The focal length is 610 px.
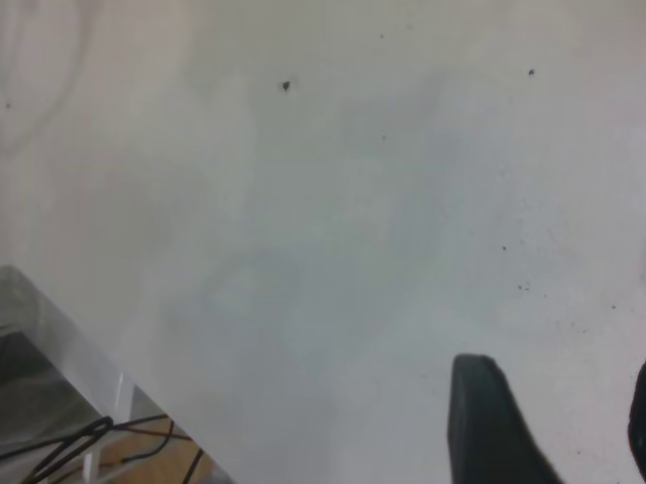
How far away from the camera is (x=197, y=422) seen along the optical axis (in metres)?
0.393

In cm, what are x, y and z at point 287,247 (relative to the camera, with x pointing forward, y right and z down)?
(31.4, -1.6, 0.0)

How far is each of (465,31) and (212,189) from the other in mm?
165

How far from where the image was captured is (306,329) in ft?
1.037

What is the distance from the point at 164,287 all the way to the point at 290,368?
109 millimetres

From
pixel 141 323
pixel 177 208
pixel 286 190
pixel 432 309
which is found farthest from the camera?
pixel 141 323

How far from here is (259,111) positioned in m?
0.309

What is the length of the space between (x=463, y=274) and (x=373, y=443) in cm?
10.2

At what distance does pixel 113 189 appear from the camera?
40.4cm

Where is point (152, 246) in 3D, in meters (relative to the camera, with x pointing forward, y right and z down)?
(0.389, -0.104, 0.000)

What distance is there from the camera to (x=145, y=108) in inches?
14.47

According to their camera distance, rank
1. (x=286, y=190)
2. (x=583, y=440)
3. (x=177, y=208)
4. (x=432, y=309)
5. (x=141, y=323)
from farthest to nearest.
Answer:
(x=141, y=323), (x=177, y=208), (x=286, y=190), (x=432, y=309), (x=583, y=440)

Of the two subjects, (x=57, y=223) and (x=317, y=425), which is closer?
(x=317, y=425)

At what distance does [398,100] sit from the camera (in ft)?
0.846

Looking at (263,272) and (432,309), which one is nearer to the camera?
(432,309)

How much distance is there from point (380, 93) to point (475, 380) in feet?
0.580

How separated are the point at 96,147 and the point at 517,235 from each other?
0.946 feet

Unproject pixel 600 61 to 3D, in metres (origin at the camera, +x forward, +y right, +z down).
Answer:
(0.206, 0.094, -0.062)

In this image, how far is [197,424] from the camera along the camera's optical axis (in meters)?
0.394

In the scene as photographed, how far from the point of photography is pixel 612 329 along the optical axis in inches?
8.66

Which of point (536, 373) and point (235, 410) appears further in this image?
point (235, 410)

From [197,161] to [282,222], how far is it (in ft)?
0.228

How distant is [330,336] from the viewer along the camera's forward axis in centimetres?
30.6
